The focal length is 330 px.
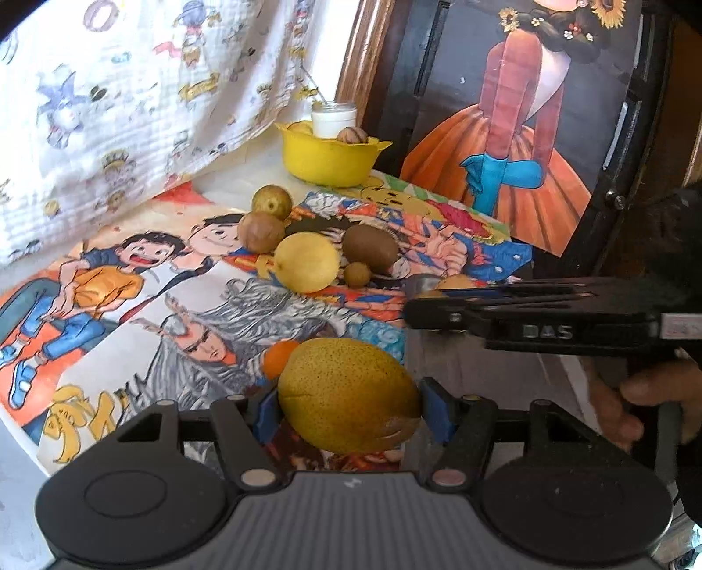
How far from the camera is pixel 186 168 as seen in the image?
354 mm

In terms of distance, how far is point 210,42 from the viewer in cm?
25.1

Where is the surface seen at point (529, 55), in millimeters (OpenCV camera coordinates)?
(484, -689, 597)

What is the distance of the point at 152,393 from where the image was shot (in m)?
0.16

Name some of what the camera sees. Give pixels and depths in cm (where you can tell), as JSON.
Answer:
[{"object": "painting", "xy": [518, 132], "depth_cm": 73.8}, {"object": "orange", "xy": [277, 358]}, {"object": "yellow bowl", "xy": [329, 160], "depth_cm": 50.8}, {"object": "patterned cloth", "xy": [132, 88], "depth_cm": 19.6}, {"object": "large yellow-green fruit", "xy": [347, 395], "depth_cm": 11.9}]

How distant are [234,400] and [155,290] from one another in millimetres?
205

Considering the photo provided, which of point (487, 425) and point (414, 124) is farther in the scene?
point (414, 124)

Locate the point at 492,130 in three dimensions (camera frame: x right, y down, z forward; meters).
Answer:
(0.386, -0.489, 0.756)

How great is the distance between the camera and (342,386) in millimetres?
120

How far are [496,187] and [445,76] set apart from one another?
355 mm

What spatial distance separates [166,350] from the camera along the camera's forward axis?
0.610 feet

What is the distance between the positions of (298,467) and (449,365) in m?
0.15

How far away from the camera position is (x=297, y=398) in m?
0.12

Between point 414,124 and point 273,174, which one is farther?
point 414,124

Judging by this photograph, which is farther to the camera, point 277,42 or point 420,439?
point 277,42

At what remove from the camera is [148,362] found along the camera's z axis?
173 millimetres

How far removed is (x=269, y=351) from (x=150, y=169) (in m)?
0.25

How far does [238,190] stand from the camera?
47.4cm
